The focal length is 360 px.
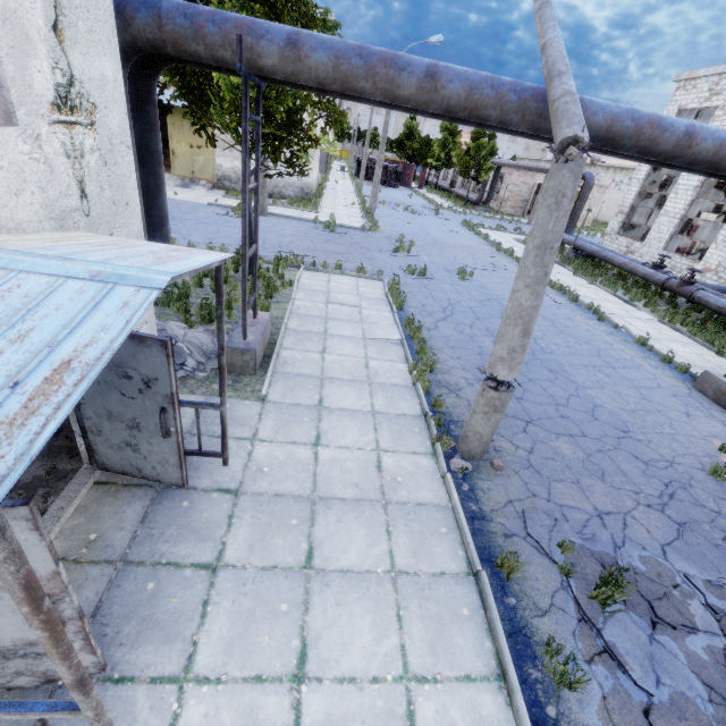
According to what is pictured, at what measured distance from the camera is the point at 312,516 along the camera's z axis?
4.75 m

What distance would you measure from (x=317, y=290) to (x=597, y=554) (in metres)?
9.59

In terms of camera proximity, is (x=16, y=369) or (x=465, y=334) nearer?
(x=16, y=369)

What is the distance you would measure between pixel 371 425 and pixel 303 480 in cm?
172

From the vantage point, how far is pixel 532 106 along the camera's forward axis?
17.0ft

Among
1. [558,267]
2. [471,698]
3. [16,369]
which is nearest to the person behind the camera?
[16,369]

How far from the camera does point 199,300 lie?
9688 mm

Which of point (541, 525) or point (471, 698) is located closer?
point (471, 698)

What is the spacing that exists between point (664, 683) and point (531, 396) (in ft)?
17.3

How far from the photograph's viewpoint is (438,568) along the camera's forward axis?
4434 millimetres

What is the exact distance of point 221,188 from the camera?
24969 mm

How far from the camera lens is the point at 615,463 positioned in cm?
676

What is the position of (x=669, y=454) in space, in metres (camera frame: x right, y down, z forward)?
(6.17, 1.84, 7.30)

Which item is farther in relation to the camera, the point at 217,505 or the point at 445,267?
the point at 445,267

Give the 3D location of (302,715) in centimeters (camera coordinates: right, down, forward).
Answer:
(-52, 302, 311)

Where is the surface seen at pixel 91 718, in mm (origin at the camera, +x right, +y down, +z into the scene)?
(-1649, 2158, 2203)

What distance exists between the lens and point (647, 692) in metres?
3.66

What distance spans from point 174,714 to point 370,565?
2.17 metres

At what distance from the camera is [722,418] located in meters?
8.98

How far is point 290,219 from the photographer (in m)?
20.5

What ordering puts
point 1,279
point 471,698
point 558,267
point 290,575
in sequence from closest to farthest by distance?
point 1,279 → point 471,698 → point 290,575 → point 558,267

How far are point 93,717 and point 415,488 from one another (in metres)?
4.06

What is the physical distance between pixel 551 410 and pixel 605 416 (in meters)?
1.28
